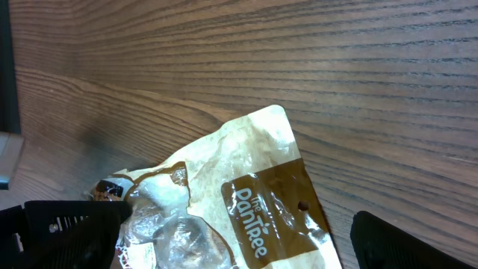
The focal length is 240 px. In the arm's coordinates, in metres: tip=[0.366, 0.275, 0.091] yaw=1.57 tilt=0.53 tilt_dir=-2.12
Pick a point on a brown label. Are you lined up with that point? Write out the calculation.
Brown label: at (272, 205)
Going straight down, the gripper lands at: (295, 162)
Error right in the image ≈ -0.014 m
Error up in the image ≈ -0.035 m
Image right, in the arm's axes = (cos(yaw), sin(yaw)) = (cos(1.57), sin(1.57)) = (0.001, 1.000)
Image up, in the arm's axes = (-sin(yaw), cos(yaw)) = (-1.000, 0.001)
Move = error right · image right + error up · image up = -0.014 · (0.001, 1.000) + (-0.035) · (-1.000, 0.001) = (0.035, -0.014) m
Target = tip + move = (0.366, 0.275) + (0.035, -0.014) = (0.401, 0.261) m
Distance to move = √(0.035² + (-0.014)²) = 0.038 m
Lined up (within 0.02 m)? 0.038 ≥ 0.02, so no
